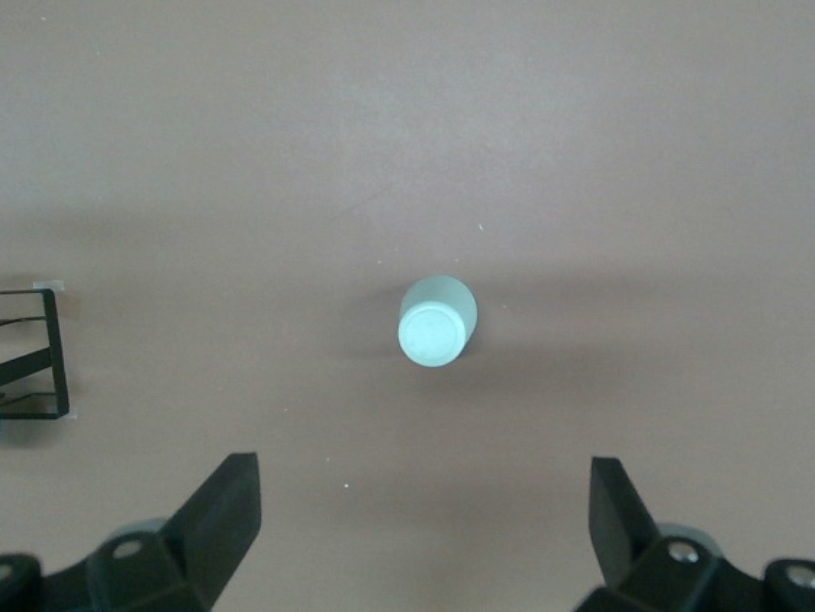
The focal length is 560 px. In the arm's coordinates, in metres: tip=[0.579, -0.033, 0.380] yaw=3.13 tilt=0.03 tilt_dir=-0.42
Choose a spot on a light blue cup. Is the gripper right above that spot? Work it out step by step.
Light blue cup: pixel (440, 306)
Where the gripper would land: (464, 289)
Offset right in the image: about -0.019 m
Offset up in the image: about -0.004 m
Image right, in the arm's axes = (cos(yaw), sin(yaw)) = (cos(3.13), sin(3.13)) = (-1.000, 0.012)
Image up, in the arm's axes = (-sin(yaw), cos(yaw)) = (-0.012, -1.000)
Move = offset right * image right + offset up * image up = -0.019 * (-1.000, 0.012) + (-0.004) * (-0.012, -1.000) = (0.019, 0.004) m
Target = tip + move = (0.579, -0.033) + (0.019, 0.004) = (0.598, -0.029) m
Length of the move = sqrt(0.019^2 + 0.004^2) = 0.019 m
Lined up (within 0.02 m)? 0.019 < 0.02, so yes
